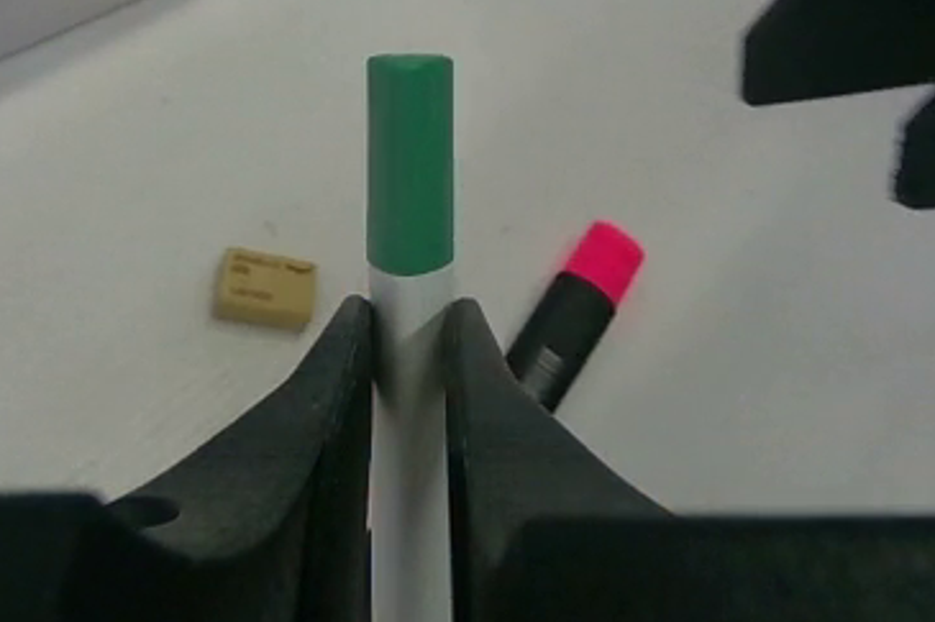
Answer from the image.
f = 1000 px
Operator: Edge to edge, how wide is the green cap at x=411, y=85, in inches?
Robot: 0.4 inches
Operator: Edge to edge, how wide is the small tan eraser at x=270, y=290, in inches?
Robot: 1.2 inches
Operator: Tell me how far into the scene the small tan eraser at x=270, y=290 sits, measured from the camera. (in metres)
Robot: 0.336 metres
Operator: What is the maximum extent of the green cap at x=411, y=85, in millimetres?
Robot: 30 millimetres
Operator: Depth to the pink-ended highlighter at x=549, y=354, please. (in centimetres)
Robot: 35.8 centimetres
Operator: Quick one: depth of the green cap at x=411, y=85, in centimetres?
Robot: 13.4 centimetres
